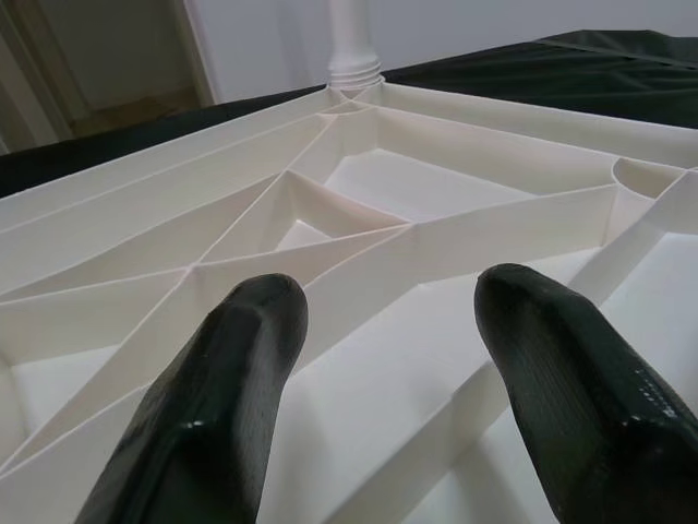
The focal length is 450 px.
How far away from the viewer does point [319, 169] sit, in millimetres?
Approximately 302 millimetres
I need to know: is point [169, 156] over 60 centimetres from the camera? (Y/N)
N
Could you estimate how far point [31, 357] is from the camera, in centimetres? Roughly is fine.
Approximately 19 centimetres
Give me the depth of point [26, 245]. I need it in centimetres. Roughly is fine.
Approximately 22 centimetres
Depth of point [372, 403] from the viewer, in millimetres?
Approximately 151 millimetres
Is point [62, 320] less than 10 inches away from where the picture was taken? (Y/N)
Y
